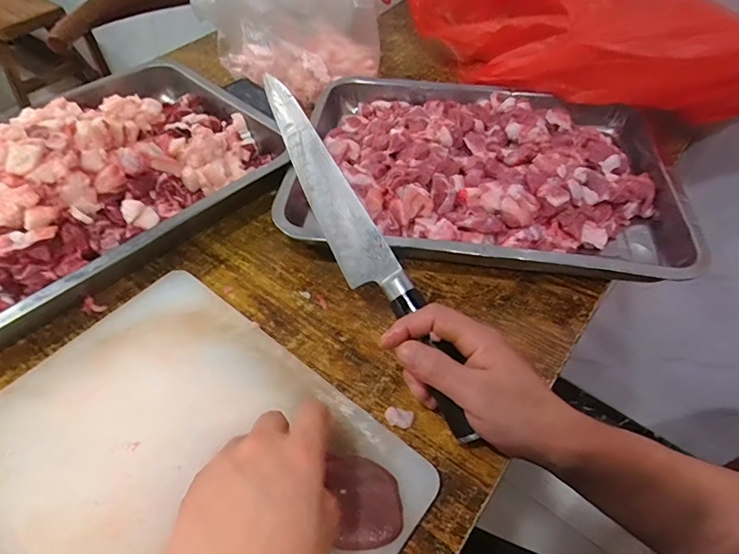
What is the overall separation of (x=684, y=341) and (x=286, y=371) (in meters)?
0.761

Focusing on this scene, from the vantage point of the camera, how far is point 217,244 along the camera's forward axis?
0.453 metres

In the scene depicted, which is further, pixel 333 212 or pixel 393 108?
pixel 393 108

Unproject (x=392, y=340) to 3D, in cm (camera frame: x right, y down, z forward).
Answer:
(1.6, 4.3, 31.4)

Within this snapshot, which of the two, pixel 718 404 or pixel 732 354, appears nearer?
pixel 732 354

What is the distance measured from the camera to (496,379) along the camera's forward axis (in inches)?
11.05

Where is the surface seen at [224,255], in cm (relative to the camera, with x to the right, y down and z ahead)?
(-14.1, -2.1, 44.4)

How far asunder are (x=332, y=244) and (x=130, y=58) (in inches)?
69.07

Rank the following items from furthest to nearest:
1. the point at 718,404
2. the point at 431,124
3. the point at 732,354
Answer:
the point at 718,404 → the point at 732,354 → the point at 431,124

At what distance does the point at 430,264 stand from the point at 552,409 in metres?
0.186

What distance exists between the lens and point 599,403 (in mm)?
1053

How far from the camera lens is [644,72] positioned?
1.583 feet

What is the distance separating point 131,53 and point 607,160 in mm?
1770

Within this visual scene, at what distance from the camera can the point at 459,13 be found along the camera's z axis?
27.15 inches

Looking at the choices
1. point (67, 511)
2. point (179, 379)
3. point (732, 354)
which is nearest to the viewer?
point (67, 511)

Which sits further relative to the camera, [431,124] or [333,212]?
[431,124]

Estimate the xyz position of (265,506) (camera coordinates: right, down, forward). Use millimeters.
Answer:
(-48, 106, 211)

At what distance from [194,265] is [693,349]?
83.2cm

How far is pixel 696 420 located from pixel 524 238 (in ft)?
2.558

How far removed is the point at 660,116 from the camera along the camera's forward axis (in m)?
0.535

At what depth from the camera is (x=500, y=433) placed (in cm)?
28.1

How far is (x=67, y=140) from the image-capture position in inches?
15.83

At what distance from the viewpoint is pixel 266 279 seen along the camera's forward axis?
0.426 m
